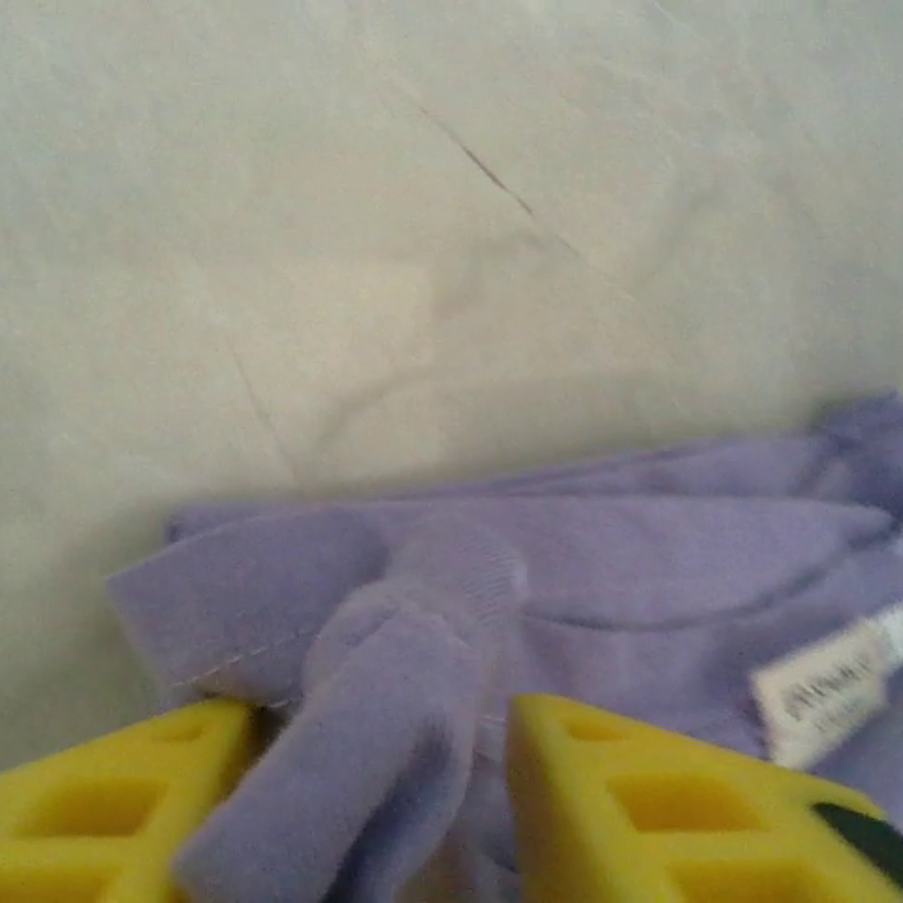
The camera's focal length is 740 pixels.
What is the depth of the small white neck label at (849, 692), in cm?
15.7
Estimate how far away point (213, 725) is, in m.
0.080
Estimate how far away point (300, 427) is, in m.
0.114
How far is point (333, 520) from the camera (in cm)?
10.2
